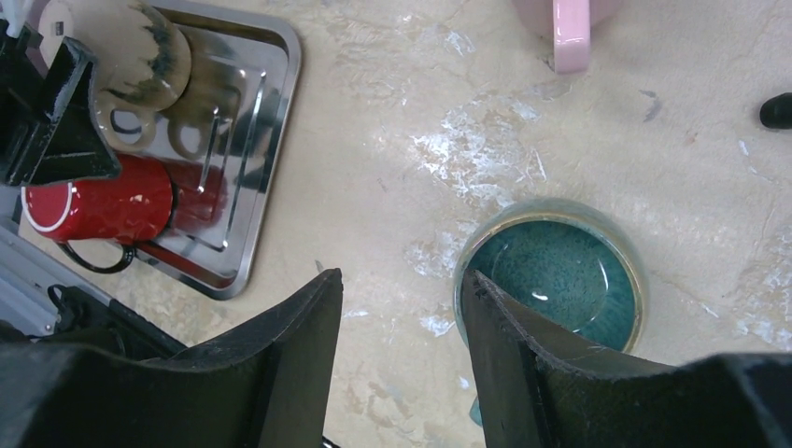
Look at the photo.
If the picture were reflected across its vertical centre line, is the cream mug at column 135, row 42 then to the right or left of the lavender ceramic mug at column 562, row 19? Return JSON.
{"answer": "right"}
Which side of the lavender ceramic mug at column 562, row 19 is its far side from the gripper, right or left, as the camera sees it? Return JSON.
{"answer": "right"}
